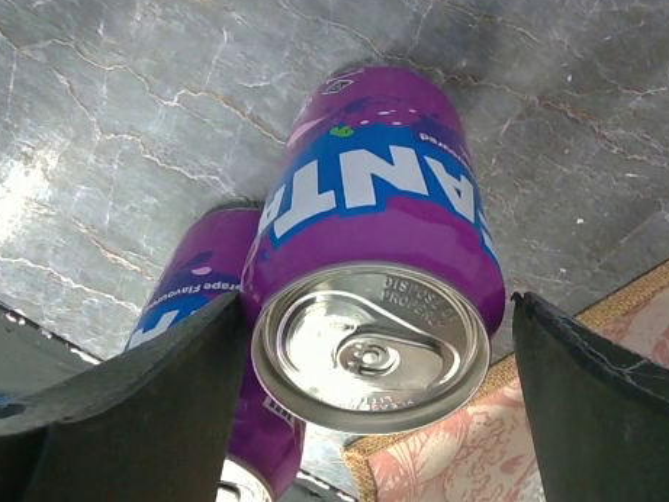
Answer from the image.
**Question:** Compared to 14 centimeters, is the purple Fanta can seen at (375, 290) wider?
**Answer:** Nope

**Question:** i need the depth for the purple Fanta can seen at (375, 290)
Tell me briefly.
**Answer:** Approximately 11.9 centimeters.

